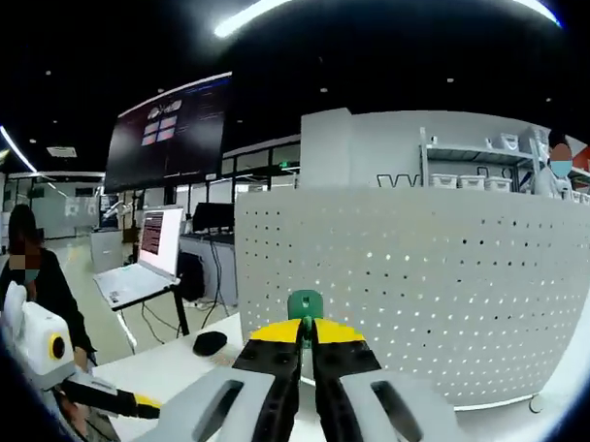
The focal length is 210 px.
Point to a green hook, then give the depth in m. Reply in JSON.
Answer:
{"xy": [305, 304], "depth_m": 0.132}

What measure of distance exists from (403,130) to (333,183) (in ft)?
4.184

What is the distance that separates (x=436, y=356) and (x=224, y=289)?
235.5 centimetres

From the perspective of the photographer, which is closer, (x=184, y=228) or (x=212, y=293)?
(x=212, y=293)

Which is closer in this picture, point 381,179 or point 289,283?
point 289,283

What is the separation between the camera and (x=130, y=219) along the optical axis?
3.322 metres

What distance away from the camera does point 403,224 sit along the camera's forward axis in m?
0.233

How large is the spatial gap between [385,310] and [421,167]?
265.4 cm

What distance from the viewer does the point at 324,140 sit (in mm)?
2845

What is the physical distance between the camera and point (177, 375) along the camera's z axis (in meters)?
0.285

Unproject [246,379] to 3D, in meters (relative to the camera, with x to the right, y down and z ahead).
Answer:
(-0.016, 0.050, 0.049)

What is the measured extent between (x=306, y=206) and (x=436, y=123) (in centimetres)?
288.2

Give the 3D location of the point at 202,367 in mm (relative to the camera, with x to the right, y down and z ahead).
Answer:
(-209, 322, 332)

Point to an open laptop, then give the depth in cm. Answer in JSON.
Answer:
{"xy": [142, 276], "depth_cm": 55.4}

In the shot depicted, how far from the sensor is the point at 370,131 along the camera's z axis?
2572mm

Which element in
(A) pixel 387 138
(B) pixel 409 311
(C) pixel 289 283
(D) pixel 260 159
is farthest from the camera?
(D) pixel 260 159

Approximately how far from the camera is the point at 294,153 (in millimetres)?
3743

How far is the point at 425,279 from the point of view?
0.216 m

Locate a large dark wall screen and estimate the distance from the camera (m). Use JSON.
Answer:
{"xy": [171, 131], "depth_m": 0.512}

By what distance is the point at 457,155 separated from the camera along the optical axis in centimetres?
173.6
